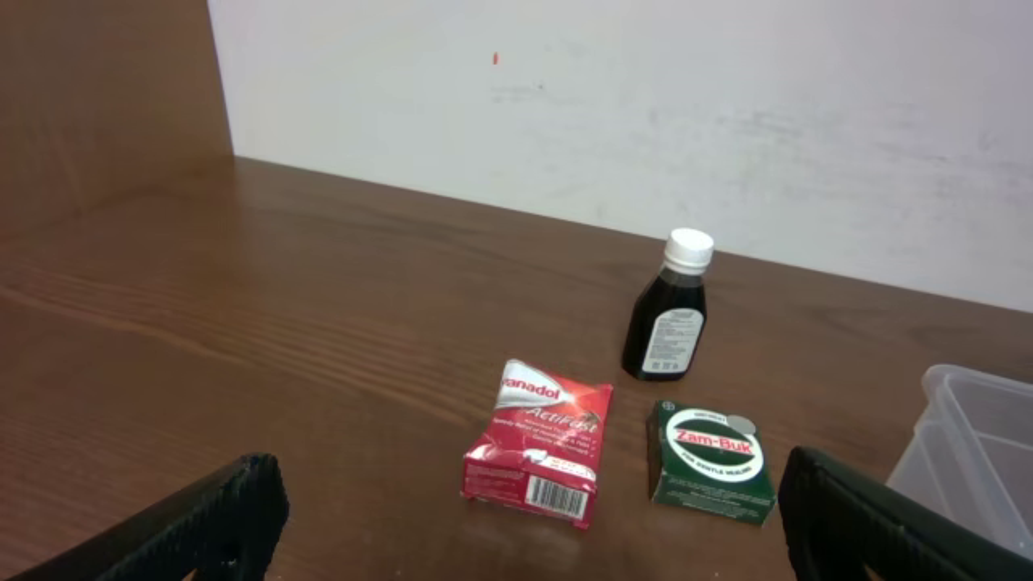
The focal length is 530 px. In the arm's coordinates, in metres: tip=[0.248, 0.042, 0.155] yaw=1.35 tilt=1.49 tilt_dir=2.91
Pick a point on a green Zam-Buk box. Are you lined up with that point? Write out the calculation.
Green Zam-Buk box: at (712, 460)
Spot straight below the gripper: below the picture
Offset right in the picture ≈ 0.126 m
Offset up in the picture ≈ 0.139 m
Picture right, in the arm's axes = (cos(yaw), sin(yaw)) = (cos(1.35), sin(1.35)) = (0.219, 0.976)
Picture up, in the arm's axes = (-sin(yaw), cos(yaw)) = (-0.976, 0.219)
Move = offset right × picture right + offset up × picture up = 0.126 × (0.219, 0.976) + 0.139 × (-0.976, 0.219) = (-0.108, 0.153) m
Goal = tip + move = (0.248, 0.042) + (-0.108, 0.153) = (0.140, 0.195) m
Distance to move = √((-0.108)² + 0.153²) = 0.187 m
Lined up (within 0.02 m)? 0.187 ≥ 0.02, so no
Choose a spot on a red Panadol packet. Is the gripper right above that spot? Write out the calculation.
Red Panadol packet: at (538, 444)
Spot straight below the gripper: below the picture
Offset right in the picture ≈ 0.025 m
Offset up in the picture ≈ 0.131 m
Picture right, in the arm's axes = (cos(yaw), sin(yaw)) = (cos(1.35), sin(1.35)) = (0.219, 0.976)
Picture up, in the arm's axes = (-sin(yaw), cos(yaw)) = (-0.976, 0.219)
Move = offset right × picture right + offset up × picture up = 0.025 × (0.219, 0.976) + 0.131 × (-0.976, 0.219) = (-0.122, 0.053) m
Goal = tip + move = (0.248, 0.042) + (-0.122, 0.053) = (0.126, 0.095) m
Distance to move = √((-0.122)² + 0.053²) = 0.133 m
Lined up (within 0.02 m)? 0.133 ≥ 0.02, so no
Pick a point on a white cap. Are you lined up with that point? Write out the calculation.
White cap: at (690, 249)
Spot straight below the gripper: below the picture
Offset right in the picture ≈ 0.115 m
Offset up in the picture ≈ 0.237 m
Picture right, in the arm's axes = (cos(yaw), sin(yaw)) = (cos(1.35), sin(1.35)) = (0.219, 0.976)
Picture up, in the arm's axes = (-sin(yaw), cos(yaw)) = (-0.976, 0.219)
Move = offset right × picture right + offset up × picture up = 0.115 × (0.219, 0.976) + 0.237 × (-0.976, 0.219) = (-0.206, 0.164) m
Goal = tip + move = (0.248, 0.042) + (-0.206, 0.164) = (0.042, 0.206) m
Distance to move = √((-0.206)² + 0.164²) = 0.263 m
Lined up (within 0.02 m)? 0.263 ≥ 0.02, so no
